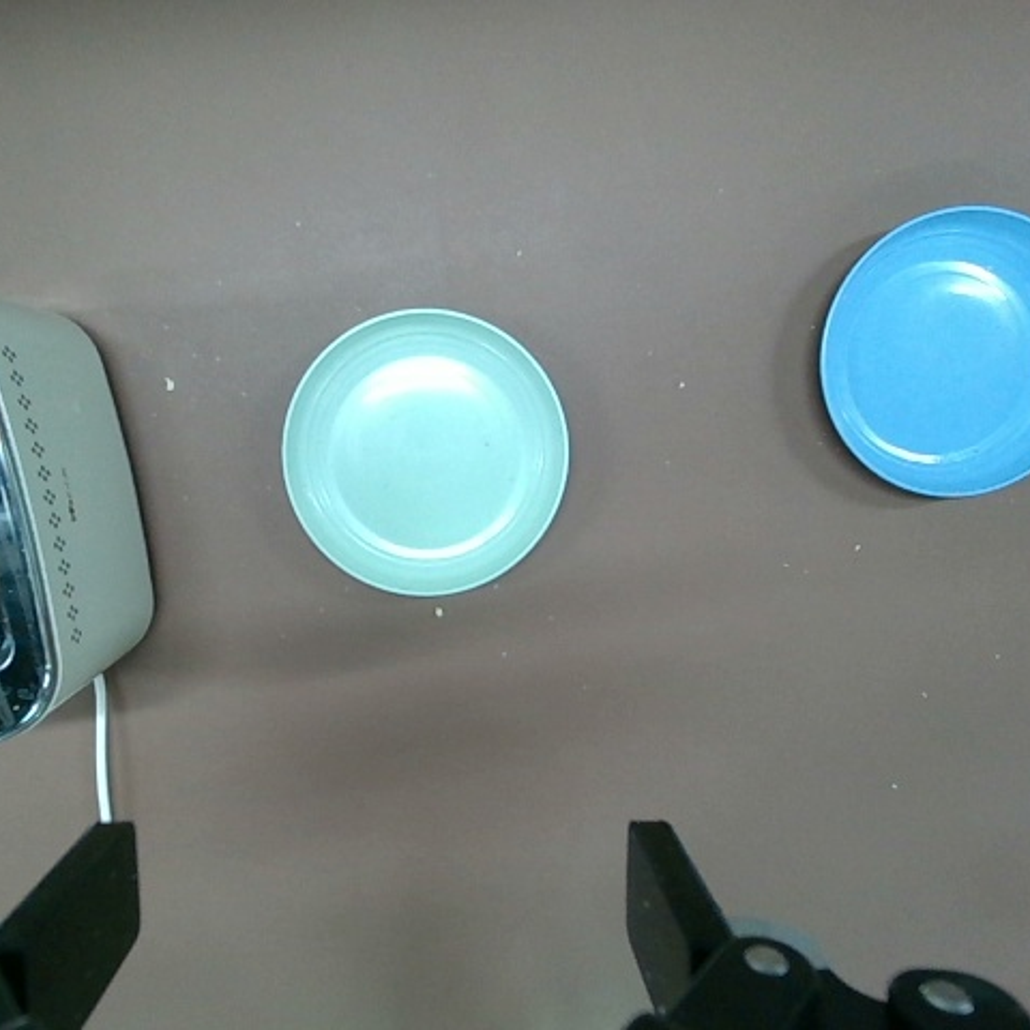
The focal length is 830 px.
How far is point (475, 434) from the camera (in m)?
0.594
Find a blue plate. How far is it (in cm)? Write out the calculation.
Location: (962, 342)
Opposite edges: (963, 209), (963, 494)
Span in pixels = 494 - 209 = 285 px
Physical span ≈ 19.8 cm
Distance from the camera = focal length · physical span / span in pixels = 830 · 19.8 / 285 = 57.7 cm
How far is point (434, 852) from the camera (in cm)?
64.8
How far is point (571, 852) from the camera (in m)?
0.649
